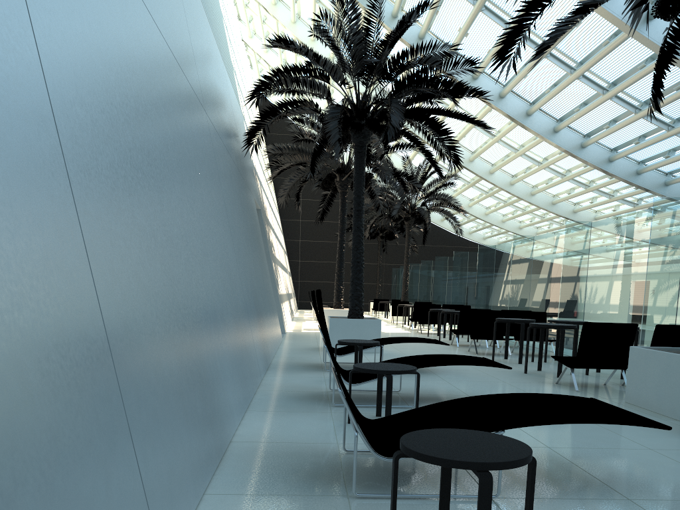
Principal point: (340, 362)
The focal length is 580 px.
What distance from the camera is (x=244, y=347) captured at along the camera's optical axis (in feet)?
20.3

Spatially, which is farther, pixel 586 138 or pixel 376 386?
pixel 586 138

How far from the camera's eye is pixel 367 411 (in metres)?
5.63

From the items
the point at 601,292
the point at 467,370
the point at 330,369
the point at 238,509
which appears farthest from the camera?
the point at 601,292

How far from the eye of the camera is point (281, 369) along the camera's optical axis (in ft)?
27.6

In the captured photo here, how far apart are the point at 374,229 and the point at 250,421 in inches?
1115

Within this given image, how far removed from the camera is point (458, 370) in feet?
29.3

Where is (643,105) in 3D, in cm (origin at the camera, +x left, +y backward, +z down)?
(-751, -1432, -637)

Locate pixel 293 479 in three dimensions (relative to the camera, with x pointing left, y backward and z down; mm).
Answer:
(286, -3531, 710)

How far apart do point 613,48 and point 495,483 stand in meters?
12.5

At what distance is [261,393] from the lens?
641 cm

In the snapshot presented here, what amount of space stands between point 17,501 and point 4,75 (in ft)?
4.21

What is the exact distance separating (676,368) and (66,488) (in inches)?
229

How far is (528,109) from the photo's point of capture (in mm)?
17065

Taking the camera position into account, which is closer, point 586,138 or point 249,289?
point 249,289

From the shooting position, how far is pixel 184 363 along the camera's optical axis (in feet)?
11.0

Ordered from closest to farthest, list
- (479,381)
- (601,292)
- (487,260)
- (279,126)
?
1. (479,381)
2. (601,292)
3. (487,260)
4. (279,126)

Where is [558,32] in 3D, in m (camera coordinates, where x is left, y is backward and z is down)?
(-2.82, -7.47, -4.27)

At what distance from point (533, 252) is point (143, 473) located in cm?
1316

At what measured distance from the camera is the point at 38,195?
1.83m

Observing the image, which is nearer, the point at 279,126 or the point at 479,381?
the point at 479,381

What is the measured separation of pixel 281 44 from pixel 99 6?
23.7 ft

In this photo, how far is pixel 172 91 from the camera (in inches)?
188
